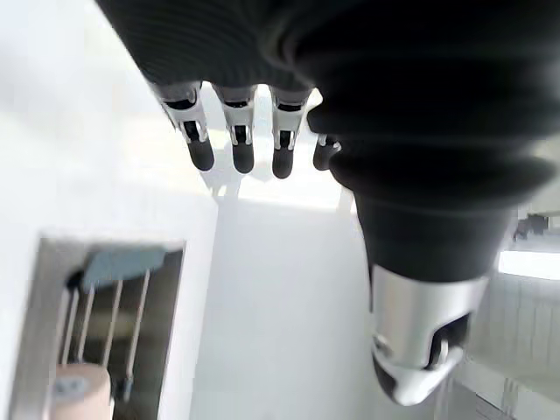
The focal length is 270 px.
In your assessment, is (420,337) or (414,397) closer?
(420,337)

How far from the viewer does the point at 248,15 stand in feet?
0.234

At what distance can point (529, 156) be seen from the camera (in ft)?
0.174

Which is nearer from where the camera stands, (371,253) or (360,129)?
(360,129)

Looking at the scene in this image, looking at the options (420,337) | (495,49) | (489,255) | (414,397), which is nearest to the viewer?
(495,49)

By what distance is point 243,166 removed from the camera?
20.6cm

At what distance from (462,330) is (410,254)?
0.056 meters

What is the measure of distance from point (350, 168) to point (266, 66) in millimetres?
49

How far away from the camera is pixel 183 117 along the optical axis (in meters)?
0.142

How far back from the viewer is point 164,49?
0.280ft

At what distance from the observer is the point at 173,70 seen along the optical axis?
98 millimetres

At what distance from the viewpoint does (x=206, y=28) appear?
77 millimetres

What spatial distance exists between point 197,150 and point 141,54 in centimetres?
8.3

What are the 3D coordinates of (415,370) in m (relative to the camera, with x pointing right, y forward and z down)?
(0.061, 0.129, 0.069)

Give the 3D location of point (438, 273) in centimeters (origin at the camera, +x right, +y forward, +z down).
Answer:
(4.3, 7.6, 1.4)

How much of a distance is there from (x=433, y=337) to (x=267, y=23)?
0.117 m

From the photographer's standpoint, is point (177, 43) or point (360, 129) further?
point (177, 43)

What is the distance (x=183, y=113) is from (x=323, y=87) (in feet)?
0.295

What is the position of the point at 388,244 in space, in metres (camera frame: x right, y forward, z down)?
(0.029, 0.077, 0.006)

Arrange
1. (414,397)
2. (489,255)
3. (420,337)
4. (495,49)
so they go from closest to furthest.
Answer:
(495,49), (489,255), (420,337), (414,397)

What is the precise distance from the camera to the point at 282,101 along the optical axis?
0.126m

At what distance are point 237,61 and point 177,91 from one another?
39mm

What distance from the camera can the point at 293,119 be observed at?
0.150m
